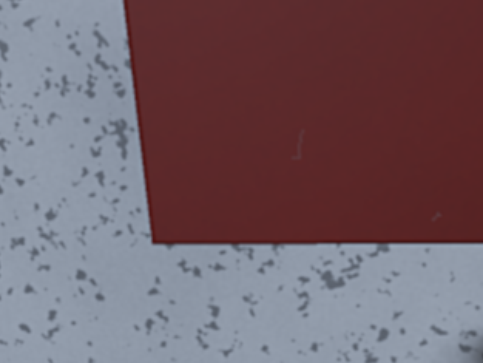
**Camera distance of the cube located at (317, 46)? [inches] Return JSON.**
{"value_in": 3.8}

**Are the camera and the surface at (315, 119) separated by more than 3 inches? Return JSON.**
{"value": true}

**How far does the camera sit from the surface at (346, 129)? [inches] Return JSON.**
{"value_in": 3.9}

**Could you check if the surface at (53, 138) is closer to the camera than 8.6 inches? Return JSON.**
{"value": true}

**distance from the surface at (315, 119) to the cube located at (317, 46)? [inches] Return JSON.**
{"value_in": 0.3}

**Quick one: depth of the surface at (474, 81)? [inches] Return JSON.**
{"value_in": 3.8}

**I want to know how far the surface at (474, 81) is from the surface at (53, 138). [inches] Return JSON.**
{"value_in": 2.7}

